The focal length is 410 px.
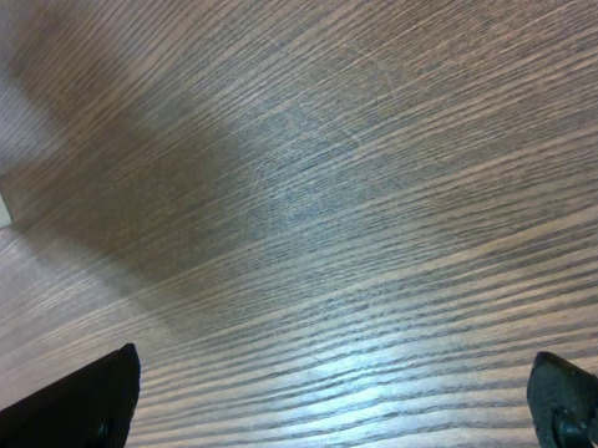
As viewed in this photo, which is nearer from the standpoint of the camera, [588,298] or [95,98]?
[588,298]

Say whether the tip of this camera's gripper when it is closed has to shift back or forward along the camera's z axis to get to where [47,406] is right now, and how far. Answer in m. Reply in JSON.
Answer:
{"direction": "back", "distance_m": 0.024}

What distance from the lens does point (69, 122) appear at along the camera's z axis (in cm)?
22.4

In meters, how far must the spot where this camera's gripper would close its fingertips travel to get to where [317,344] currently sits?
0.09

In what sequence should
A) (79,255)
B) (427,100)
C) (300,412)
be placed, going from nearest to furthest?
(427,100) < (300,412) < (79,255)

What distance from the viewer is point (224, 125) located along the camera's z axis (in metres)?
0.18

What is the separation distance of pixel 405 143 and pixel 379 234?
3.6 cm

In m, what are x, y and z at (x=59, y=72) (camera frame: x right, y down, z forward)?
(-0.122, -0.078, 0.217)

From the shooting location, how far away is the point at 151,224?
21.5 centimetres

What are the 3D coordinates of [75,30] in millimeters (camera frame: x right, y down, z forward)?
(-108, -94, 204)

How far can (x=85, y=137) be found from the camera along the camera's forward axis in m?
0.22

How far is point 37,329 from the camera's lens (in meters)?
0.30

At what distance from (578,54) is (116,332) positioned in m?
0.27

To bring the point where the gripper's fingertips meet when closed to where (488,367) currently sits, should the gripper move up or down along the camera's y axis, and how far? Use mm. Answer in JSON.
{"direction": "down", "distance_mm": 21}

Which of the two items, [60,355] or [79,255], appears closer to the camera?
[79,255]

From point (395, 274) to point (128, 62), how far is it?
0.507 ft

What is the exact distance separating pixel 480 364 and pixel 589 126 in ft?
0.30

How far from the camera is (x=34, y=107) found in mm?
235

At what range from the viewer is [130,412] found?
96mm

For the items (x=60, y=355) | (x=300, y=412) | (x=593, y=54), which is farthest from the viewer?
(x=60, y=355)

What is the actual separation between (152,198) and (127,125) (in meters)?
0.04

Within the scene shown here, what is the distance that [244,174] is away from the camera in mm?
179

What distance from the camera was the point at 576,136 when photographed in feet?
0.38

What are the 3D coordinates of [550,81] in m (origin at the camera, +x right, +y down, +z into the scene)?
(0.077, -0.043, 0.116)

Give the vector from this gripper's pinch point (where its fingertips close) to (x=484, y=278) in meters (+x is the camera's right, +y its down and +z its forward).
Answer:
(0.059, -0.015, 0.046)
